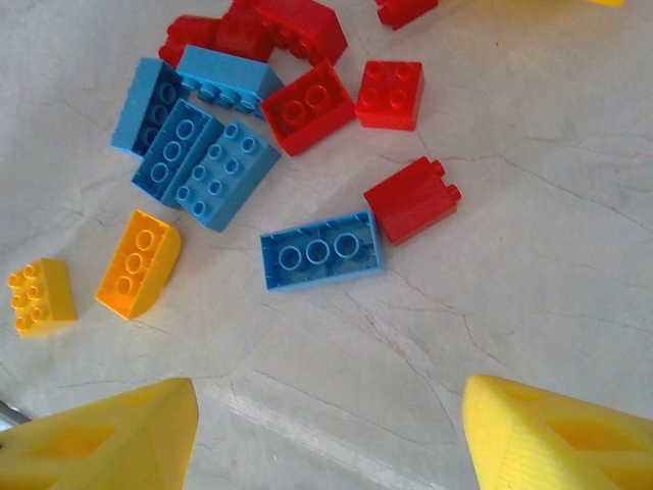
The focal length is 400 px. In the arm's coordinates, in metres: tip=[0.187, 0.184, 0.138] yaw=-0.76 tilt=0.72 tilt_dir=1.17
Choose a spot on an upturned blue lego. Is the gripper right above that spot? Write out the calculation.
Upturned blue lego: at (322, 251)
Where the gripper would land: (399, 360)
Error right in the picture ~ -0.035 m
Error up in the picture ~ 0.057 m
Picture right, in the arm's axes = (cos(yaw), sin(yaw)) = (cos(-0.76), sin(-0.76)) = (0.725, -0.689)
Picture up, in the arm's axes = (-sin(yaw), cos(yaw)) = (0.689, 0.725)
Move = error right * picture right + error up * picture up = -0.035 * (0.725, -0.689) + 0.057 * (0.689, 0.725) = (0.014, 0.065) m
Target = tip + move = (0.187, 0.184) + (0.014, 0.065) = (0.201, 0.249) m
Distance to move = sqrt(0.014**2 + 0.065**2) = 0.066 m
Lined up (within 0.02 m)? 0.066 >= 0.02, so no
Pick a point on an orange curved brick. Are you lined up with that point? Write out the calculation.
Orange curved brick: at (139, 263)
Where the gripper would land: (399, 360)
Error right in the picture ~ -0.161 m
Error up in the picture ~ 0.059 m
Picture right, in the arm's axes = (cos(yaw), sin(yaw)) = (cos(-0.76), sin(-0.76)) = (0.725, -0.689)
Picture up, in the arm's axes = (-sin(yaw), cos(yaw)) = (0.689, 0.725)
Move = error right * picture right + error up * picture up = -0.161 * (0.725, -0.689) + 0.059 * (0.689, 0.725) = (-0.076, 0.154) m
Target = tip + move = (0.187, 0.184) + (-0.076, 0.154) = (0.111, 0.338) m
Distance to move = sqrt((-0.076)**2 + 0.154**2) = 0.172 m
Lined up (within 0.02 m)? 0.172 >= 0.02, so no
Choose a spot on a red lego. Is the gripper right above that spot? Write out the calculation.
Red lego: at (410, 197)
Where the gripper would land: (399, 360)
Error right in the picture ~ 0.013 m
Error up in the picture ~ 0.082 m
Picture right, in the arm's axes = (cos(yaw), sin(yaw)) = (cos(-0.76), sin(-0.76)) = (0.725, -0.689)
Picture up, in the arm's axes = (-sin(yaw), cos(yaw)) = (0.689, 0.725)
Move = error right * picture right + error up * picture up = 0.013 * (0.725, -0.689) + 0.082 * (0.689, 0.725) = (0.066, 0.050) m
Target = tip + move = (0.187, 0.184) + (0.066, 0.050) = (0.253, 0.234) m
Distance to move = sqrt(0.066**2 + 0.050**2) = 0.083 m
Lined up (within 0.02 m)? 0.083 >= 0.02, so no
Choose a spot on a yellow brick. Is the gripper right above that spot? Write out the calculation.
Yellow brick: at (41, 295)
Where the gripper would land: (399, 360)
Error right in the picture ~ -0.239 m
Error up in the picture ~ 0.041 m
Picture right, in the arm's axes = (cos(yaw), sin(yaw)) = (cos(-0.76), sin(-0.76)) = (0.725, -0.689)
Picture up, in the arm's axes = (-sin(yaw), cos(yaw)) = (0.689, 0.725)
Move = error right * picture right + error up * picture up = -0.239 * (0.725, -0.689) + 0.041 * (0.689, 0.725) = (-0.145, 0.194) m
Target = tip + move = (0.187, 0.184) + (-0.145, 0.194) = (0.042, 0.378) m
Distance to move = sqrt((-0.145)**2 + 0.194**2) = 0.242 m
Lined up (within 0.02 m)? 0.242 >= 0.02, so no
